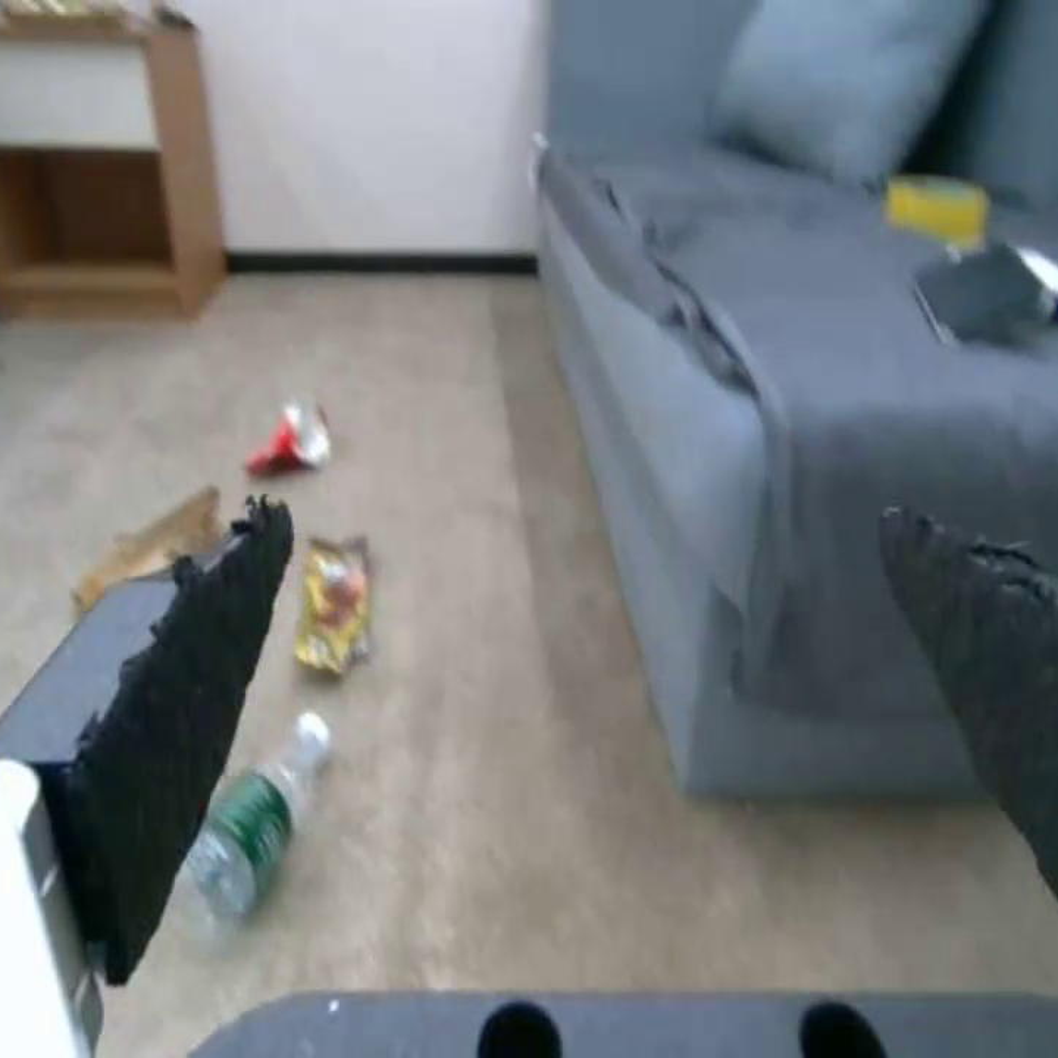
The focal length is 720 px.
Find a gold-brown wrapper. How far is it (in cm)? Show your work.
Location: (332, 601)
Opposite edges: (302, 605), (369, 612)
Span in the image = sqrt((369 - 302)**2 + (612 - 605)**2) = 67 px
True span ~ 8.0 cm
Distance = focal length * true span / span in the image = 720 * 8.0 / 67 = 86.0 cm
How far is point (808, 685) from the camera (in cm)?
52.7
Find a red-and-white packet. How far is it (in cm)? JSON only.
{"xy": [293, 438], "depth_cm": 107.9}
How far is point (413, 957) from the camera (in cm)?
55.3
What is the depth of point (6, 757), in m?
0.071
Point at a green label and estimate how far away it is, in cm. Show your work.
Location: (250, 830)
Opposite edges: (237, 845), (289, 811)
Span in the image = sqrt((289 - 237)**2 + (845 - 811)**2) = 62 px
True span ~ 4.5 cm
Distance = focal length * true span / span in the image = 720 * 4.5 / 62 = 52.3 cm
